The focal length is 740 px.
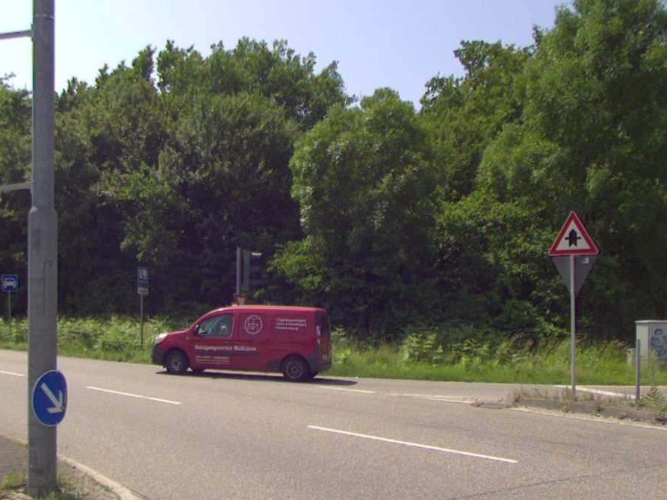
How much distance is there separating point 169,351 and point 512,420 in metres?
9.76

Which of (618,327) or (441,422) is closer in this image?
(441,422)

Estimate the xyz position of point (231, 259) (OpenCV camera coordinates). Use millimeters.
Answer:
(-4310, 369, 31171)

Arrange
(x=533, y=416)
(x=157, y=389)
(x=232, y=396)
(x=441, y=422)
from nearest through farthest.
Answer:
(x=441, y=422), (x=533, y=416), (x=232, y=396), (x=157, y=389)

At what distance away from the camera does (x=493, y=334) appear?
23.8m

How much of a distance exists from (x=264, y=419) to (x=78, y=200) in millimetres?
25736

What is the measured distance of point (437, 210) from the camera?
30.4 m

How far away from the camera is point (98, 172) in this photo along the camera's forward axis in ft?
109

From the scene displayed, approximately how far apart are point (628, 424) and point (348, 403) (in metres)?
4.25

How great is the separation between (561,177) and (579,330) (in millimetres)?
6136

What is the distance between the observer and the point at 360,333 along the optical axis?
84.9 ft

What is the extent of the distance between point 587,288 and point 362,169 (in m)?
8.98

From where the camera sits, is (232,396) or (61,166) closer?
(232,396)

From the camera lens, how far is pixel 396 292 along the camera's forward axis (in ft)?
86.3

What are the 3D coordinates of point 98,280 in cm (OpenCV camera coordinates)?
(-1024, 121, 3139)

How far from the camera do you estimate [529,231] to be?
28259 millimetres

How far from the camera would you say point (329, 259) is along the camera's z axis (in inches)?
1078

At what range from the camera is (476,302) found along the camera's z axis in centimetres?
2598

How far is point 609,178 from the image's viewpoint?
27.6 metres

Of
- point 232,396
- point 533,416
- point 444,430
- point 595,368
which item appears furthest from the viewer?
point 595,368

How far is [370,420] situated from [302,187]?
1746cm

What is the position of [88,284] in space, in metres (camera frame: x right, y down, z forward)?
(-10.75, 1.42, 31.67)

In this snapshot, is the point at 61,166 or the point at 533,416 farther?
the point at 61,166
